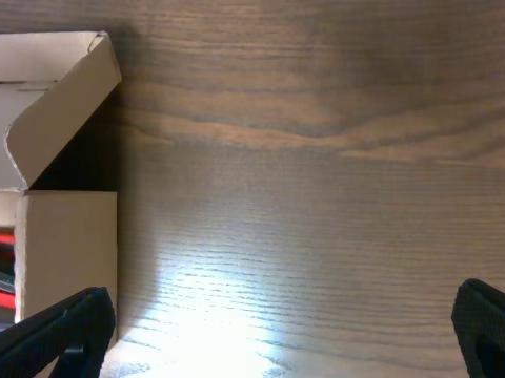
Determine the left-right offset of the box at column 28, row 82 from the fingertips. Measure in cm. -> Left by 22.2 cm
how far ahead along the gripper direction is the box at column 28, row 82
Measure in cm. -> Approximately 23.9 cm
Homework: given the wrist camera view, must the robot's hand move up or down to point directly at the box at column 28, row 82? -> Up
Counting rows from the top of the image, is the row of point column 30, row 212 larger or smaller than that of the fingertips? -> Smaller
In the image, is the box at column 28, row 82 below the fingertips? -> No
